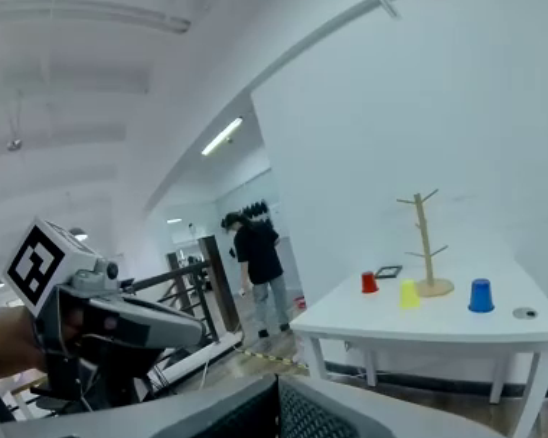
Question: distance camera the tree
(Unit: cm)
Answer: 65.5 cm

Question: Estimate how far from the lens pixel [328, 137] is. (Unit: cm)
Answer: 121.0 cm

